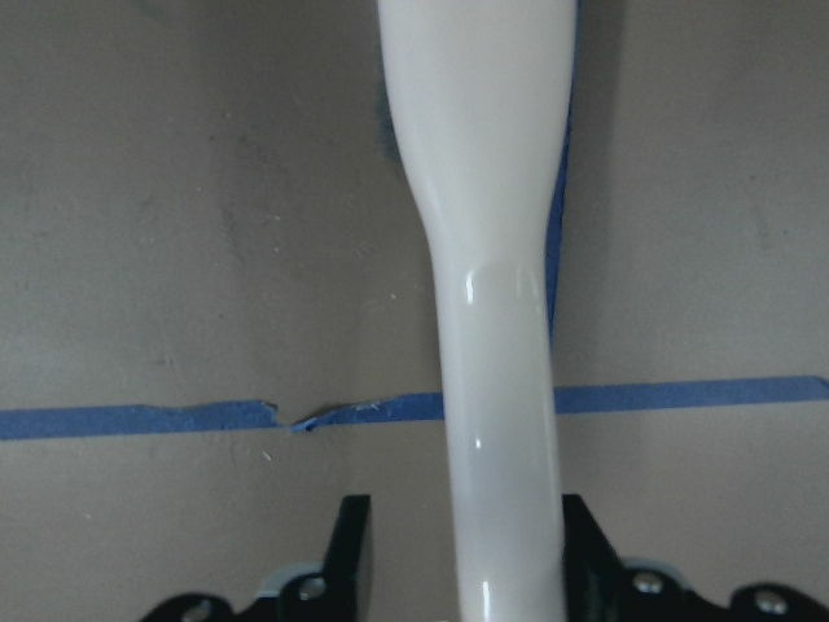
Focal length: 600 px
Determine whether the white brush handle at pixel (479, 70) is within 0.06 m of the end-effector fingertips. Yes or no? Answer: No
